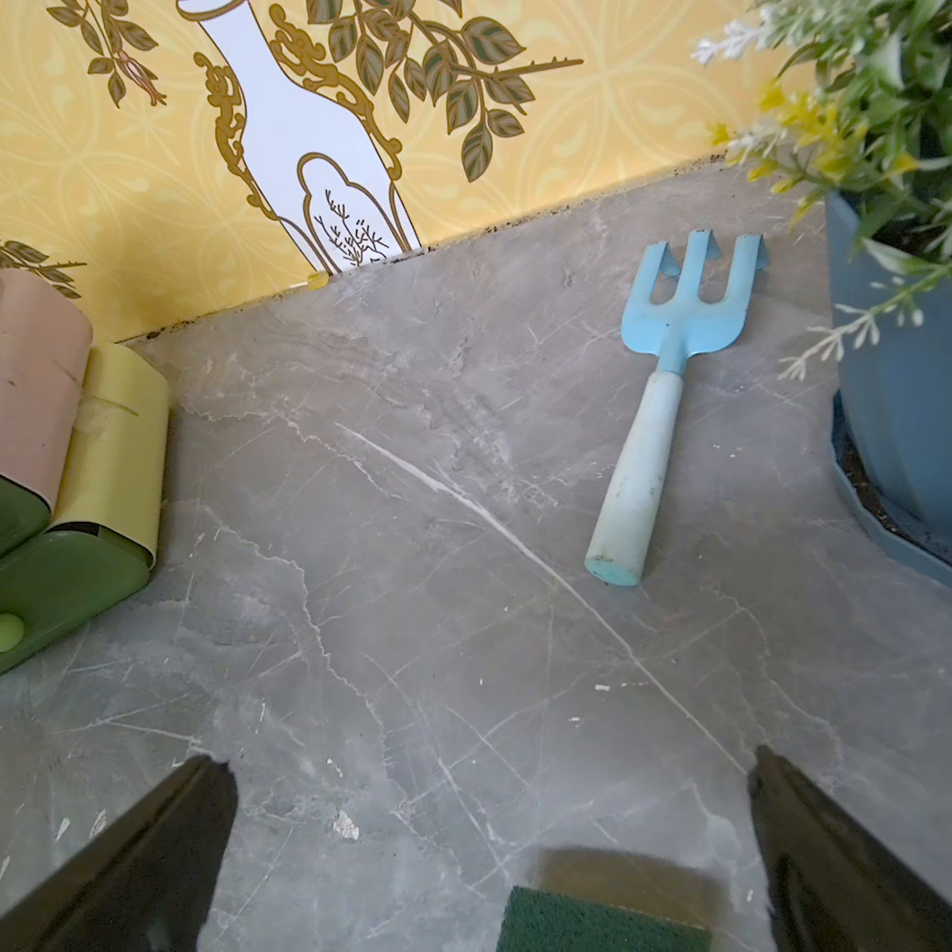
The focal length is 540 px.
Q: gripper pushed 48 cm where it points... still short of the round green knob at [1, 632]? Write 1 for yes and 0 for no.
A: 0
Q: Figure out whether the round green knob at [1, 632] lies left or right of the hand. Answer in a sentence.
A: Relative to the end effector, the round green knob at [1, 632] falls on the left.
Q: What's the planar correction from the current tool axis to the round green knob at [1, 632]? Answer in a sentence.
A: Aligning the claw with the round green knob at [1, 632] in the gripper's own frame takes 32.4 cm left and 16.0 cm down.
